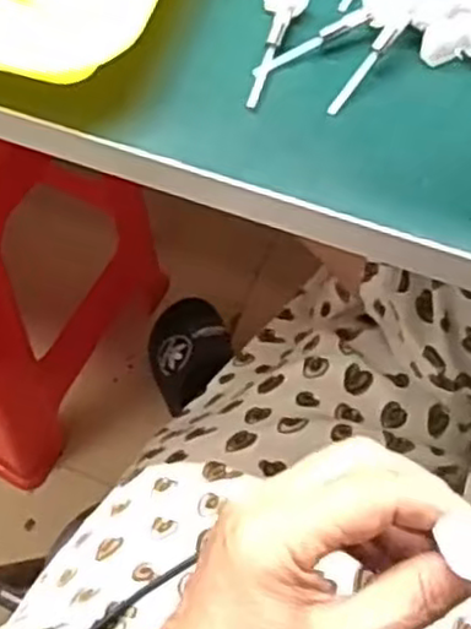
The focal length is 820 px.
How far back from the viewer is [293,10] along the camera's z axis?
1.195ft

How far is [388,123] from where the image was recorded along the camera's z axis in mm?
347

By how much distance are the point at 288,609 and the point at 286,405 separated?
26.4 cm

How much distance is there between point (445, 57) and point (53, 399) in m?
0.667

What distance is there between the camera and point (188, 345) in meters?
1.012

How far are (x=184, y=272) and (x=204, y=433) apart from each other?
0.657 meters

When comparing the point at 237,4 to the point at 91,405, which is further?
the point at 91,405

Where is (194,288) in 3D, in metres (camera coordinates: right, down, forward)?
(-0.061, -0.036, 1.159)

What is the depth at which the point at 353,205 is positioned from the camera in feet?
1.074

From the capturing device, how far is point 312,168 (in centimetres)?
33.3

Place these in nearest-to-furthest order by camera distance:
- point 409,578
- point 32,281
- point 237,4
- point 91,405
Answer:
point 409,578
point 237,4
point 32,281
point 91,405

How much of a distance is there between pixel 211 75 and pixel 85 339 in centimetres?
63.6

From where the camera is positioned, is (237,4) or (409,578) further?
(237,4)

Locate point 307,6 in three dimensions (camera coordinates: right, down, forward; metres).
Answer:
(0.030, -0.135, 0.369)

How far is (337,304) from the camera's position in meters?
0.631

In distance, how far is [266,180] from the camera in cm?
32.9

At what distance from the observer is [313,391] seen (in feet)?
1.717

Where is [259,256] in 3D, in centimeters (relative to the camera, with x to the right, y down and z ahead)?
(3.0, -8.1, 117.7)

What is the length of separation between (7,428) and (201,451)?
47.3cm

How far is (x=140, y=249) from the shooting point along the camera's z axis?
1.010 metres

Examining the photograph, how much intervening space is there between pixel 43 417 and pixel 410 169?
679 millimetres

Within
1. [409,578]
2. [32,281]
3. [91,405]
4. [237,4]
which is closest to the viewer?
[409,578]
